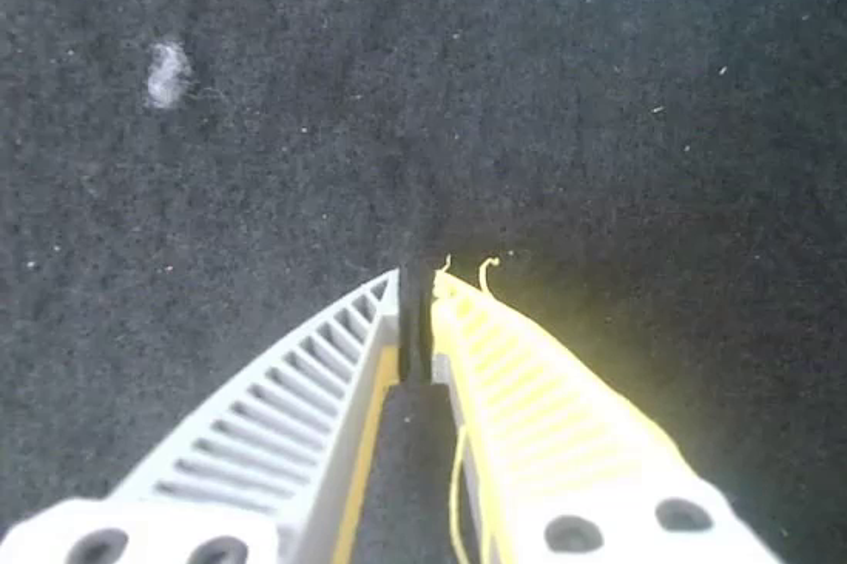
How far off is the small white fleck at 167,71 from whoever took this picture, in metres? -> roughly 0.152 m
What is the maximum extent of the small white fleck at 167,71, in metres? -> roughly 0.015 m
